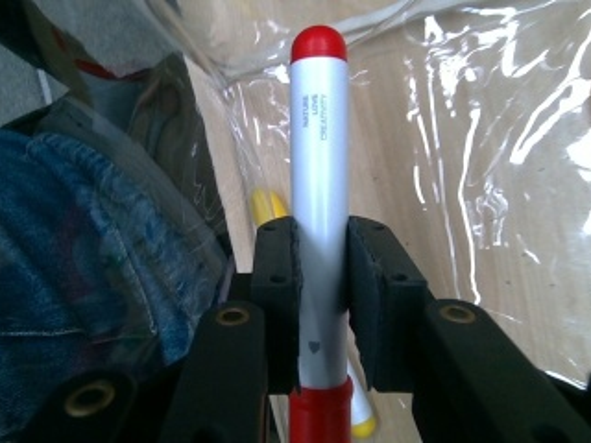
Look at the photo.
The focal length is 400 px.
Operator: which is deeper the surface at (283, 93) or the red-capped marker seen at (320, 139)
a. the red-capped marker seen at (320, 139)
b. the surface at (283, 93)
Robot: b
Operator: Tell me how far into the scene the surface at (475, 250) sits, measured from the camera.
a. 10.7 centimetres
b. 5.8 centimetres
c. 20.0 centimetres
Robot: c
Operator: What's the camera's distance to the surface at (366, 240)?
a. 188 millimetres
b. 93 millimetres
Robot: b
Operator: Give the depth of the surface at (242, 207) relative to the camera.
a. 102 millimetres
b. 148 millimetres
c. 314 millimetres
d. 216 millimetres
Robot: d
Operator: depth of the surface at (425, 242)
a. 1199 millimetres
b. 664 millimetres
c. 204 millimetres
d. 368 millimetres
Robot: c
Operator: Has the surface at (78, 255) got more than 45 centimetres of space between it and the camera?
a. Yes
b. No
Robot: b
